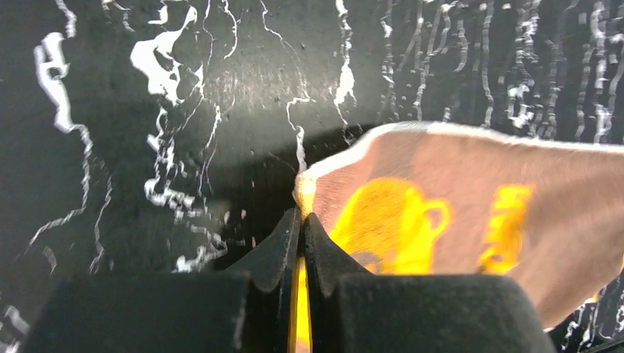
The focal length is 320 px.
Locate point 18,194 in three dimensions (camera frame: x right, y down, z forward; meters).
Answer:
(-0.162, 0.008, 0.177)

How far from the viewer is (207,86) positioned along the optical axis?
0.200 m

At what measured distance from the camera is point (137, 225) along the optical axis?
0.661 feet

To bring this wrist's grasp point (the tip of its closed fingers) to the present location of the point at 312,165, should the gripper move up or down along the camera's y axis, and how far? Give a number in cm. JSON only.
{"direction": "up", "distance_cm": 2.9}

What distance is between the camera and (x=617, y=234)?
0.352 metres

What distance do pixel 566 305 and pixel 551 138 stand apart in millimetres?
187

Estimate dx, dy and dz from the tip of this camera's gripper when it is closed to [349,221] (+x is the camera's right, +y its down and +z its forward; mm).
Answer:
(36, 15, 105)

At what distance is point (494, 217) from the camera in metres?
0.309

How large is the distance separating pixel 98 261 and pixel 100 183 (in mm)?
50

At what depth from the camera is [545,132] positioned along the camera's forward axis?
318mm

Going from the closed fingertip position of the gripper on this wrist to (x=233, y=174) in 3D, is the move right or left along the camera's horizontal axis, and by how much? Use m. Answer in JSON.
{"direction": "left", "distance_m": 0.047}

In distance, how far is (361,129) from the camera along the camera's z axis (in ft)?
0.802

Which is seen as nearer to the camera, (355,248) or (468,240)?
(355,248)

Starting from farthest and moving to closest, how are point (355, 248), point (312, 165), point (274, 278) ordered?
point (355, 248) → point (312, 165) → point (274, 278)

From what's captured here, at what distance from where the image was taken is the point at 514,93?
29.3cm

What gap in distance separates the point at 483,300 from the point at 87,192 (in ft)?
0.707

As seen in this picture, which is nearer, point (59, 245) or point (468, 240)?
point (59, 245)

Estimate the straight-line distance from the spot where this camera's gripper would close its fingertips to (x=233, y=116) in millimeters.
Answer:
97

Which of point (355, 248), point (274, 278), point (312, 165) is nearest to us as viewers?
point (274, 278)

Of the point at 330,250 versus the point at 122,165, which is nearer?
the point at 330,250

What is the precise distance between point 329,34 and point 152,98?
12.5cm

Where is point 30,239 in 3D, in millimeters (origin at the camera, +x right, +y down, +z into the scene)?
(-160, 35, 183)

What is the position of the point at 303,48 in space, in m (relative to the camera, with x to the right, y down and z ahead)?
(-0.002, -0.090, 0.218)

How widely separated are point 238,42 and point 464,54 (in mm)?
188

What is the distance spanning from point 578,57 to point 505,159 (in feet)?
0.444

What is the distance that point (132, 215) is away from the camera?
199 mm

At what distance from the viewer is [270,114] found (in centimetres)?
21.8
